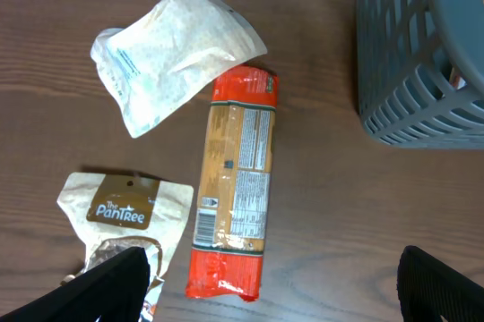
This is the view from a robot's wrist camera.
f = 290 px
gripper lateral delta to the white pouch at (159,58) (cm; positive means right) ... -13
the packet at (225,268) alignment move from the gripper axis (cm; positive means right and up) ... -5, -19
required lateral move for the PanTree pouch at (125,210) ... left
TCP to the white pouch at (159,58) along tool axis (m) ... 0.31
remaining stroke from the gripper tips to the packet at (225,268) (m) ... 0.18
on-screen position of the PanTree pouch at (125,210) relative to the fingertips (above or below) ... above
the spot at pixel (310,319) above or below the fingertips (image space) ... below
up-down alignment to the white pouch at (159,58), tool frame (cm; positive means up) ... 3
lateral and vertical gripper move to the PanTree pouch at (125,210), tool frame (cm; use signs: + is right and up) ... -17, -13
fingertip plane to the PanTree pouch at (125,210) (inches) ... 8
